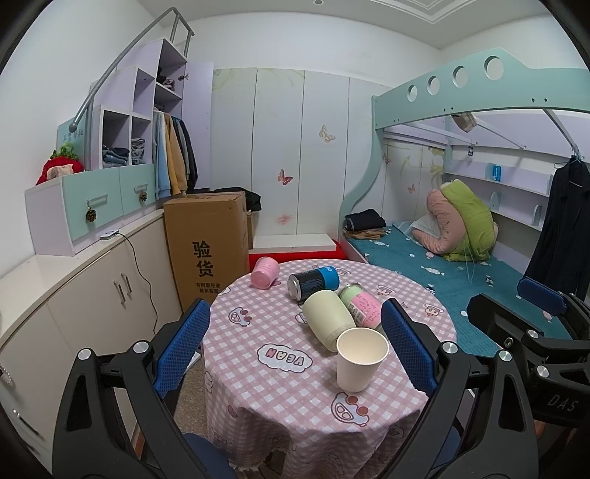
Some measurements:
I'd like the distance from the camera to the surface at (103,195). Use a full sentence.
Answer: The range from the camera to the surface at (103,195) is 0.70 m.
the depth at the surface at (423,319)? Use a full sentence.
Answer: Looking through the camera, the surface at (423,319) is about 0.43 m away.
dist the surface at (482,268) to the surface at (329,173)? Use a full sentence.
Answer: From the surface at (482,268) to the surface at (329,173) it is 1.47 m.
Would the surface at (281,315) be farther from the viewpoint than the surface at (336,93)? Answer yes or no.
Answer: No
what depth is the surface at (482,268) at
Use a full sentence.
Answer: Looking through the camera, the surface at (482,268) is about 1.21 m away.
